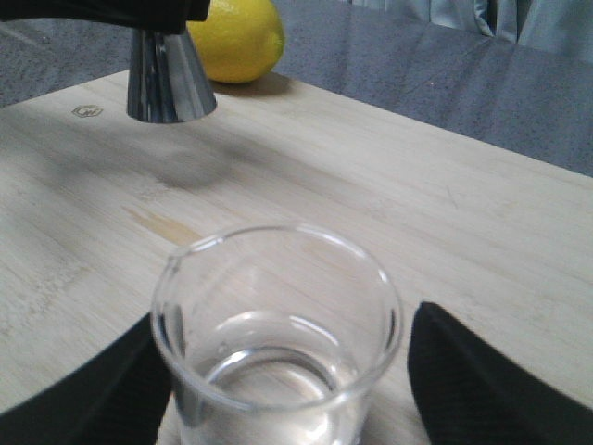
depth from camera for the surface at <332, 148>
I'd say 27 centimetres.
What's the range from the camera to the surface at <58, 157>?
Depth: 24 centimetres.
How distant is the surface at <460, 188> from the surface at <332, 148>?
Around 8 centimetres, point to point.
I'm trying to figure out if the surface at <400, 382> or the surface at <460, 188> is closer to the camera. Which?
The surface at <400, 382> is nearer.
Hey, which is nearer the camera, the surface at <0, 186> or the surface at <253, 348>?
Going with the surface at <253, 348>.
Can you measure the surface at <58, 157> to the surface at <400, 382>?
It comes to 20 centimetres.
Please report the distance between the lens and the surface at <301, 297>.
The camera is 17 centimetres from the surface at <301, 297>.
